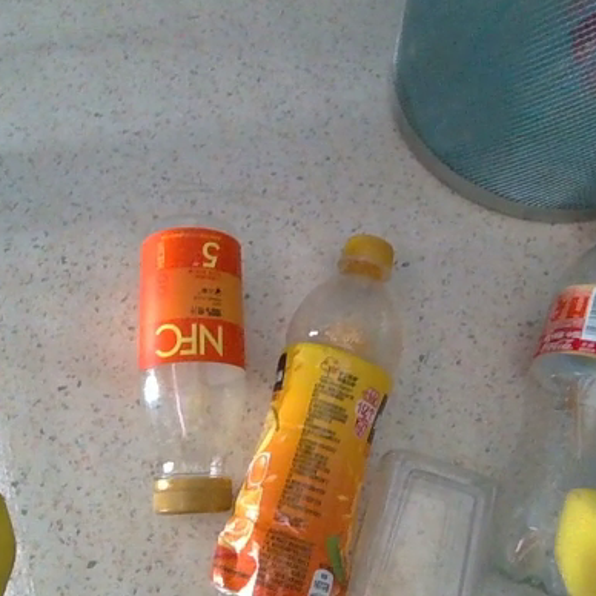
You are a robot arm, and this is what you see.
Q1. Left or right: which way does the red-capped bottle at <595, 361> travel to reach the orange NFC bottle at <192, 361> in this shot?
A1. left

Q2. What camera-frame translation would place the yellow-capped bottle at <318, 453> exactly where the red-capped bottle at <595, 361> is (left/right, up/down, forward/back)?
A2. right by 142 millimetres, up by 41 millimetres, forward by 21 millimetres

Q3. To land on the yellow-capped bottle at <318, 453>, should the orange NFC bottle at <192, 361> move up or down on screen?
A3. down

